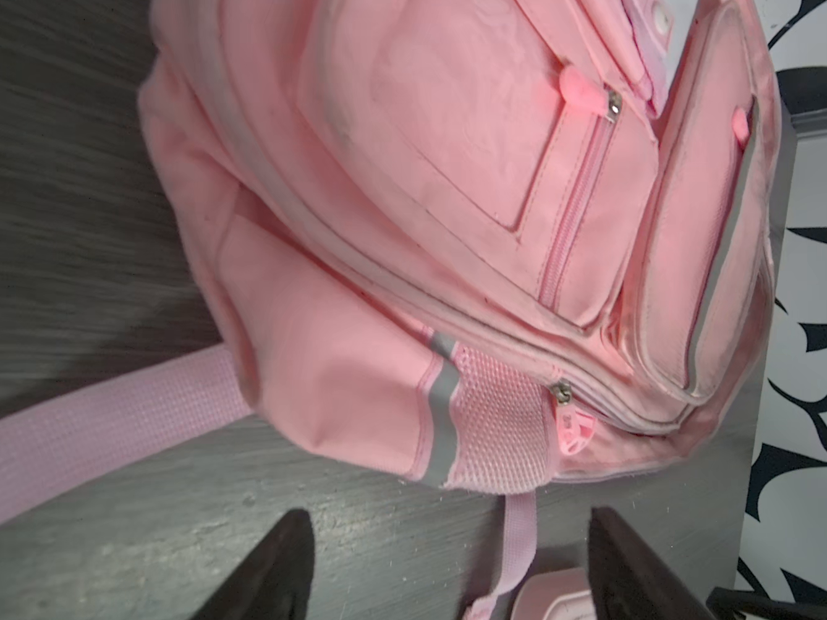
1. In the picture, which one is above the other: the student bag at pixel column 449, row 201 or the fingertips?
The student bag at pixel column 449, row 201 appears above the fingertips in the picture.
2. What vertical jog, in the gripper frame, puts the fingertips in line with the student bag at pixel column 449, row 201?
You'd move 0.055 m up.
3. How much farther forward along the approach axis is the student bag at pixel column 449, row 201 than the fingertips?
0.070 m from the fingertips.
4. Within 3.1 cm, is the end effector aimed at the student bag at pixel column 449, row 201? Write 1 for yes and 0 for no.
0
